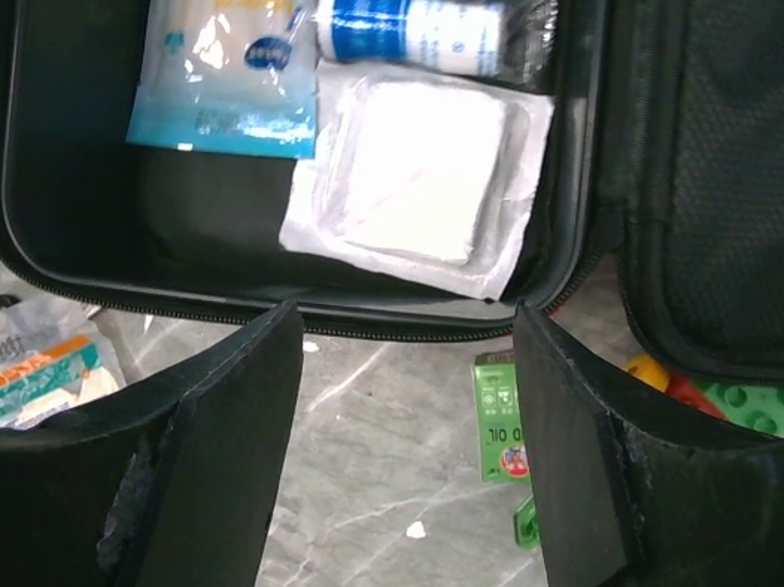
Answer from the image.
<question>Which side of the gripper, right or left, faces toward the medicine kit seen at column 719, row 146 in the camera image?</question>
<answer>Right</answer>
<question>Would the test x > width / 2 evaluate to true for the blue packet seen at column 228, row 75?</question>
<answer>No</answer>
<question>If a person looks straight into the lens, is the blue packet seen at column 228, row 75 on their left side relative to the medicine kit?</question>
<answer>No</answer>
<question>A shout from the camera bounces off each object. Which of the blue packet seen at column 228, row 75 or the medicine kit sends its echo back slower?</question>
<answer>The blue packet</answer>
<question>Measuring in pixels up from the bottom edge of the photo, is the blue packet seen at column 228, row 75 at a lesser height than the white packet seen at column 418, row 188?</question>
<answer>No</answer>
